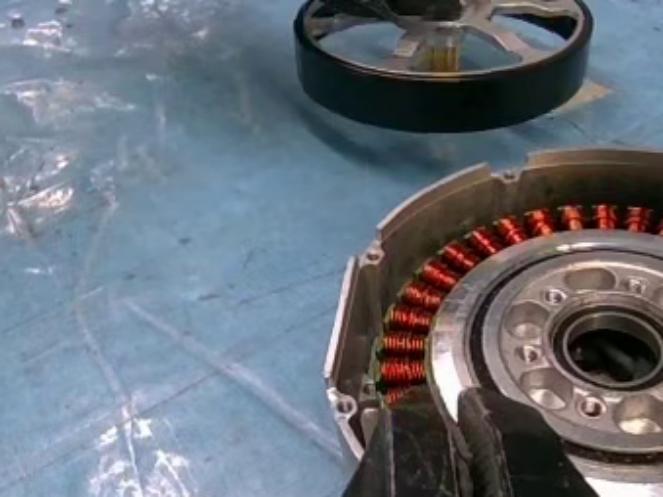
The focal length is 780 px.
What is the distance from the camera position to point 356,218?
0.666ft

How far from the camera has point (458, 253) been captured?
14.7 centimetres

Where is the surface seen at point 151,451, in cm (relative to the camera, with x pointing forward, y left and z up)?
(15.4, 3.6, -4.1)

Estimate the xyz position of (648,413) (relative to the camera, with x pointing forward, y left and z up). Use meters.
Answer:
(0.114, -0.048, -0.025)

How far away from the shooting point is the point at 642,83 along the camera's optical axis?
233 mm

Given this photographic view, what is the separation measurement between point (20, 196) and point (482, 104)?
0.133 m

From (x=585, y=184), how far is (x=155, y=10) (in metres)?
0.218

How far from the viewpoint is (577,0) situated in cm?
22.4

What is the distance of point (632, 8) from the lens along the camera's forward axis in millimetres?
270

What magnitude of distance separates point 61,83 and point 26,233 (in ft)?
0.281

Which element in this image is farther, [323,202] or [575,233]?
[323,202]

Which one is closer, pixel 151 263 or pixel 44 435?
pixel 44 435

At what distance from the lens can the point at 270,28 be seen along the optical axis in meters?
0.294

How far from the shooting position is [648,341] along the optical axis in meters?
0.126

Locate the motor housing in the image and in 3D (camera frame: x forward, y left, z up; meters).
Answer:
[620, 372], at (0.128, -0.049, -0.021)

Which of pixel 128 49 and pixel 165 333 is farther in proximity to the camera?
pixel 128 49

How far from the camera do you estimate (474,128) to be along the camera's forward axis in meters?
0.209
